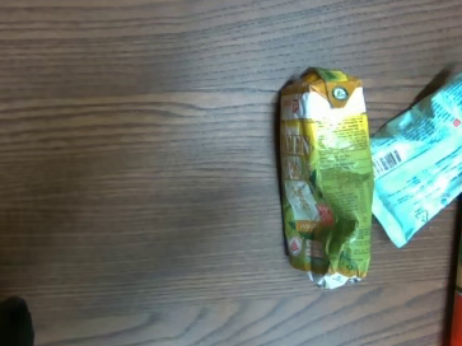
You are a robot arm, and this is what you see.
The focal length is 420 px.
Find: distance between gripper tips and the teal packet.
Approximately 25.4 centimetres
